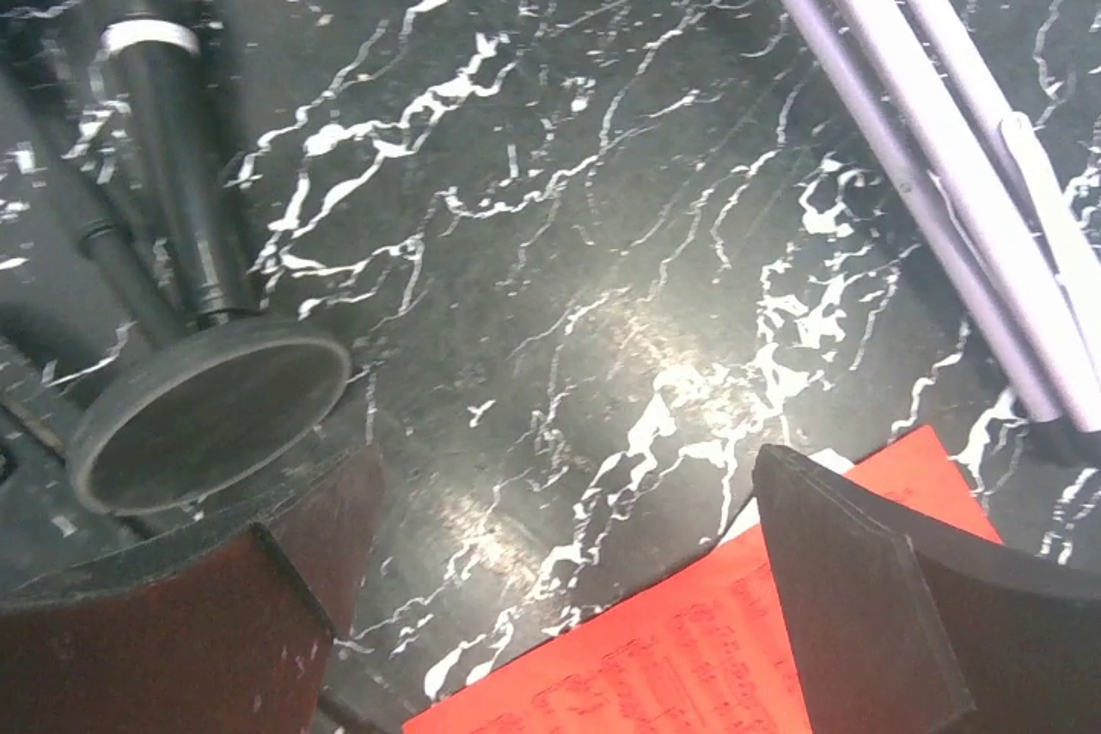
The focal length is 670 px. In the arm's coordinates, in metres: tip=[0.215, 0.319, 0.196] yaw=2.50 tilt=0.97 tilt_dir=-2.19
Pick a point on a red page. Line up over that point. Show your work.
Red page: at (676, 665)
Going straight down, the gripper lands at: (576, 447)
Error right in the image ≈ 0.048 m
Error up in the image ≈ -0.105 m
Image right, in the arm's axes = (cos(yaw), sin(yaw)) = (cos(2.50), sin(2.50)) = (-0.801, 0.598)
Image up, in the arm's axes = (-sin(yaw), cos(yaw)) = (-0.598, -0.801)
Move = error right · image right + error up · image up = 0.048 · (-0.801, 0.598) + (-0.105) · (-0.598, -0.801) = (0.024, 0.113) m
Target = tip + move = (0.215, 0.319) + (0.024, 0.113) = (0.239, 0.432) m
Length of the move = √(0.024² + 0.113²) = 0.116 m
Lined up before moving (within 0.02 m)? 0.116 ≥ 0.02, so no
